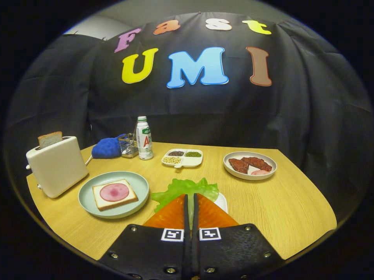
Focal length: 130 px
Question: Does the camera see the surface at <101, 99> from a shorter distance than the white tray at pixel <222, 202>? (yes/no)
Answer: No.

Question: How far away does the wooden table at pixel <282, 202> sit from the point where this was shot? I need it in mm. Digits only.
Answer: 218

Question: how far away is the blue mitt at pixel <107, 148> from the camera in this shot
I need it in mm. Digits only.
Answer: 552

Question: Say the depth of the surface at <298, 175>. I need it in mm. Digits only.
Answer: 315

